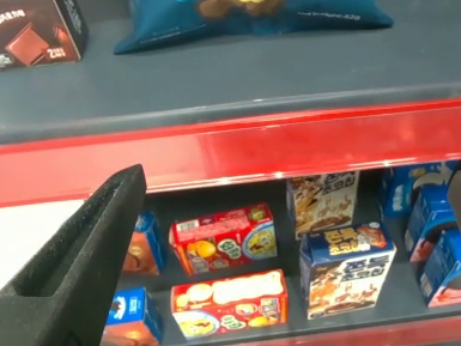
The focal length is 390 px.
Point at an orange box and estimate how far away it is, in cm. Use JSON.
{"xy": [226, 305], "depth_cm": 52.7}
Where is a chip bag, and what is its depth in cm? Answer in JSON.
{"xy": [184, 13], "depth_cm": 25.8}
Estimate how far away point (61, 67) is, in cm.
28.3
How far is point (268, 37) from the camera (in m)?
0.295
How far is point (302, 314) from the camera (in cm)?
58.8
